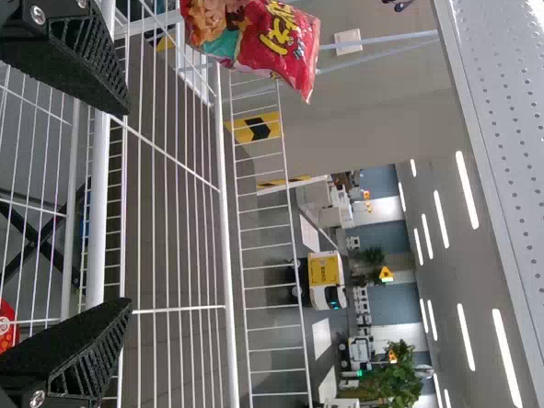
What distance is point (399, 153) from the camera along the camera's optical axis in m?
2.11

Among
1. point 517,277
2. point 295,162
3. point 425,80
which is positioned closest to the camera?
point 517,277

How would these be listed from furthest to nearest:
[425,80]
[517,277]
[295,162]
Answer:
1. [295,162]
2. [425,80]
3. [517,277]

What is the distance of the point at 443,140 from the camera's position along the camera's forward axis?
198.6 cm

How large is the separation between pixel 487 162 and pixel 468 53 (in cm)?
15.9

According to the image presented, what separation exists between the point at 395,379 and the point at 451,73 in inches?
330.42

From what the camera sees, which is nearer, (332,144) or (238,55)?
(238,55)

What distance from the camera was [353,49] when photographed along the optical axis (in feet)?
5.52

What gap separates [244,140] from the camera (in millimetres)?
1786

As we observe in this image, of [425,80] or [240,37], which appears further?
[425,80]

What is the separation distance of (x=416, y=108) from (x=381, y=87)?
205 mm

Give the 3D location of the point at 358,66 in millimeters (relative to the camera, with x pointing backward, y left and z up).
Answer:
(-1641, -393, 628)

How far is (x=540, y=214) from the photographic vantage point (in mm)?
418

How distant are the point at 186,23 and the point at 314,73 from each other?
18.9 cm

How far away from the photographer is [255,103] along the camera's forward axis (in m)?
1.78

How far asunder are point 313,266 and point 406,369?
4.70 m

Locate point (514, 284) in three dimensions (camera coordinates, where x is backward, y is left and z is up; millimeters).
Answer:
(-407, -276, -92)

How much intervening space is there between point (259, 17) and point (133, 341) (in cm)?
50.7

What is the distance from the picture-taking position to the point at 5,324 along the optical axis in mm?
520

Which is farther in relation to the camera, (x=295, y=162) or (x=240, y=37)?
(x=295, y=162)

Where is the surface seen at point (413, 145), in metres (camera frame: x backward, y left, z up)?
(-2.028, -0.796, 0.330)

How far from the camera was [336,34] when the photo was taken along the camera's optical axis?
1.71m

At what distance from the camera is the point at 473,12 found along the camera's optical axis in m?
0.50
